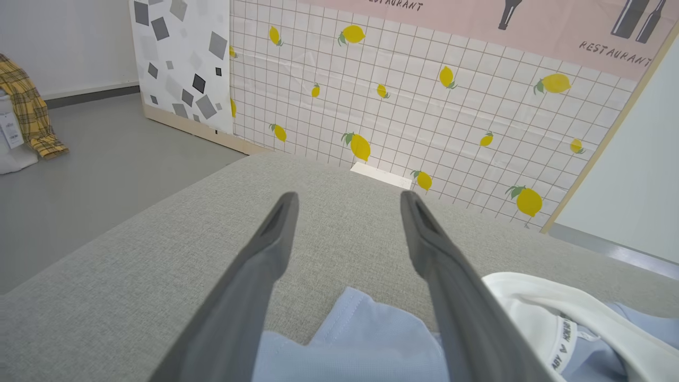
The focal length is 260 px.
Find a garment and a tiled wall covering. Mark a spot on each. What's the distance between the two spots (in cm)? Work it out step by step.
Garment: pixel (55, 149), depth ≈ 91.6 cm
Tiled wall covering: pixel (423, 125), depth ≈ 85.4 cm
Offset in the image plane ≈ 133.6 cm
Depth offset = 91.6 − 85.4 = 6.2 cm
Distance = √(offset in the image plane² + depth offset²) = √(133.6² + 6.2²) = 133.7 cm
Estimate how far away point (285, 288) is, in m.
0.229
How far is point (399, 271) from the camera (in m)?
0.265
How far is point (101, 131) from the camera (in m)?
1.162
